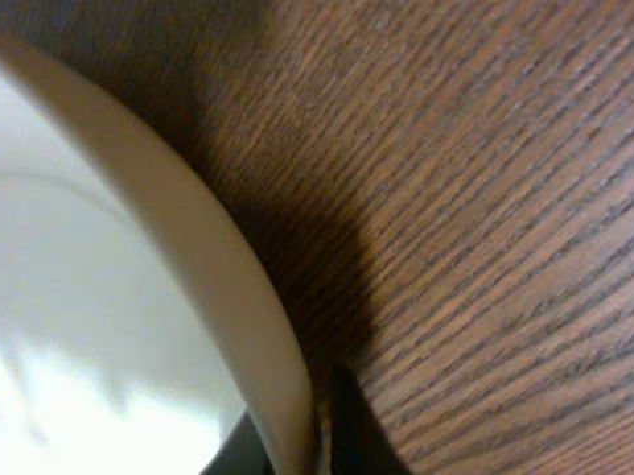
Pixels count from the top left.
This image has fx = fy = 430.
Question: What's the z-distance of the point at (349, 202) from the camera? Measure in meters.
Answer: About 0.092 m

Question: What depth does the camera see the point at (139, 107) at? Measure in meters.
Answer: About 0.100 m

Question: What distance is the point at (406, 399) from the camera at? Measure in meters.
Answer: About 0.102 m

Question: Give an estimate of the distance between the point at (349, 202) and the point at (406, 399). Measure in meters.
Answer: About 0.049 m

